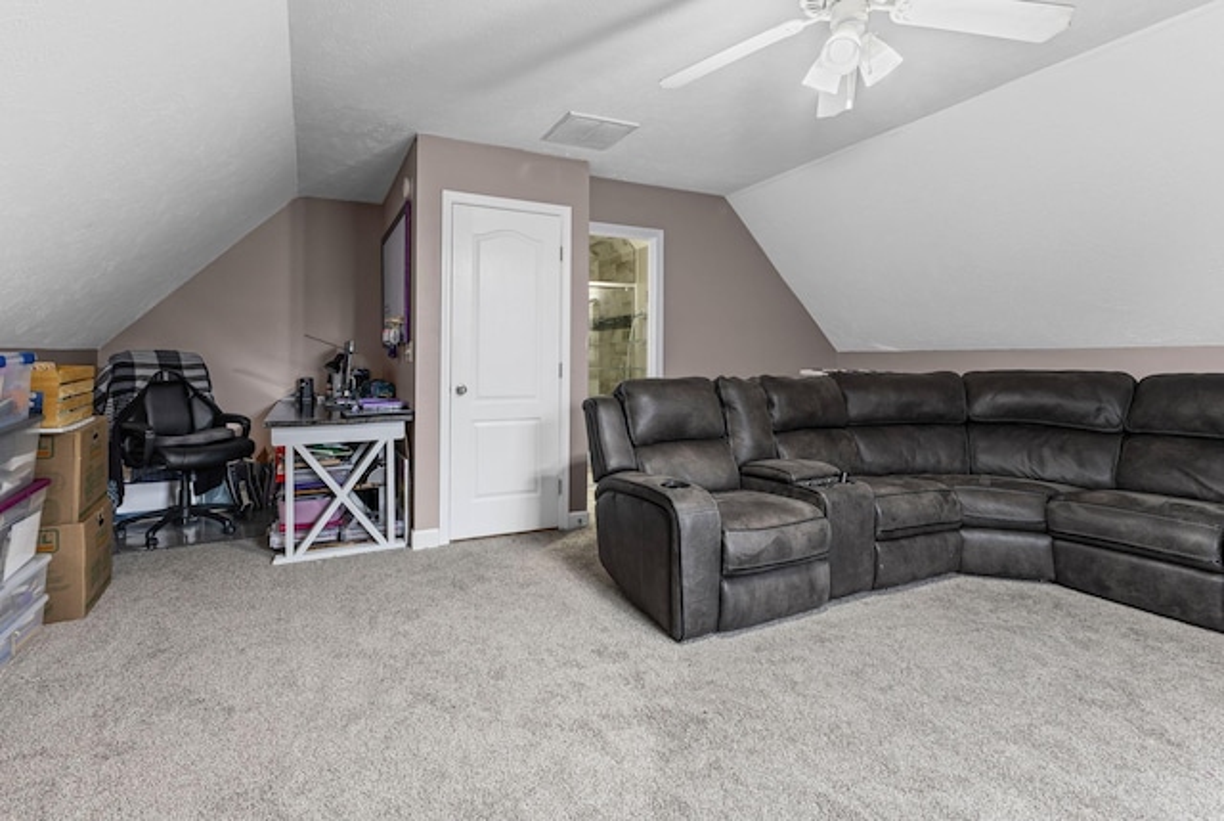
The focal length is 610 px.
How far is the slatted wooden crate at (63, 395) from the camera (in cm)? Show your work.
Endpoints: (55, 363), (55, 429)
Real size ≈ 27.7 cm
Size in the image = 429 − 363 = 66 px
Depth = focal length × real size / size in the image = 610 × 27.7 / 66 = 256.0 cm
